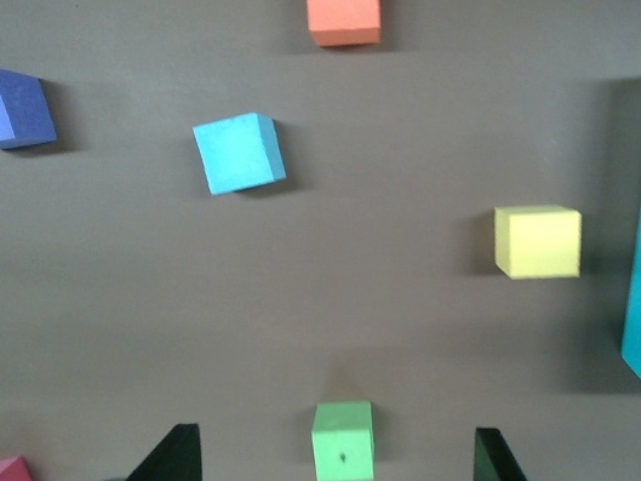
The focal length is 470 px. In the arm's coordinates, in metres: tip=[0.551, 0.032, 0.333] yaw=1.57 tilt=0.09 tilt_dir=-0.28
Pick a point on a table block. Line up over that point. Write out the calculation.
Table block: pixel (537, 238)
Where the gripper would land: (367, 258)
Gap right in the image ≈ 0.157 m
Gap up in the image ≈ 0.030 m
Image right, in the arm's axes = (cos(yaw), sin(yaw)) = (cos(1.57), sin(1.57)) = (0.001, 1.000)
Image up, in the arm's axes = (-sin(yaw), cos(yaw)) = (-1.000, 0.001)
Move = gap right × image right + gap up × image up = 0.157 × (0.001, 1.000) + 0.030 × (-1.000, 0.001) = (-0.030, 0.157) m
New position = tip + move = (0.551, 0.032) + (-0.030, 0.157) = (0.521, 0.189) m
Distance to move = √((-0.030)² + 0.157²) = 0.160 m
Lined up before the move (within 0.02 m)? 0.160 ≥ 0.02, so no
